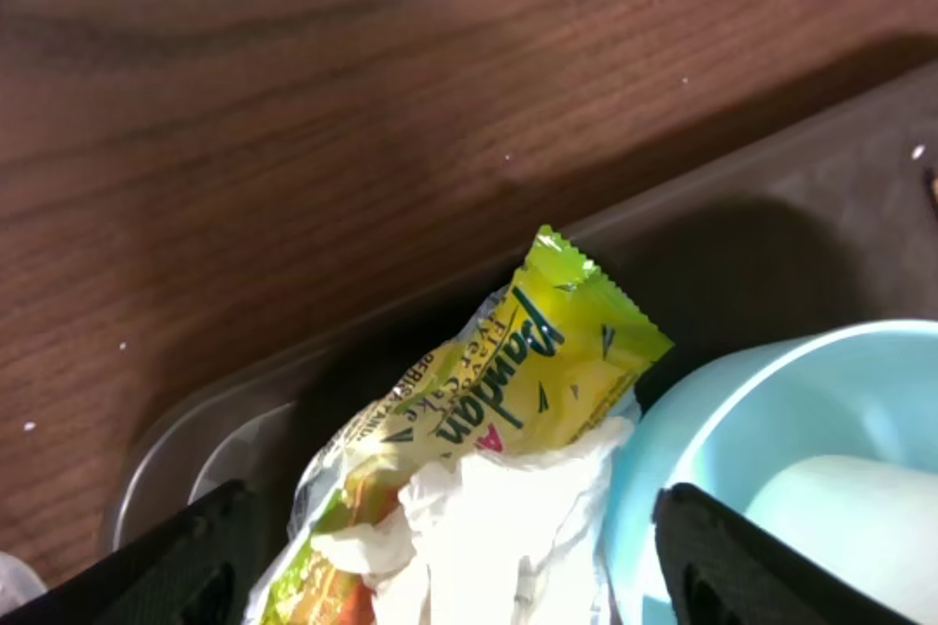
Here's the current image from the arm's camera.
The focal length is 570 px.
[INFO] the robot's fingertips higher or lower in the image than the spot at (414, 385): lower
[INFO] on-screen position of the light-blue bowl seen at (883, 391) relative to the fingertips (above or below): above
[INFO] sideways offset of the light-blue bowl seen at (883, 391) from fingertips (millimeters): right 120
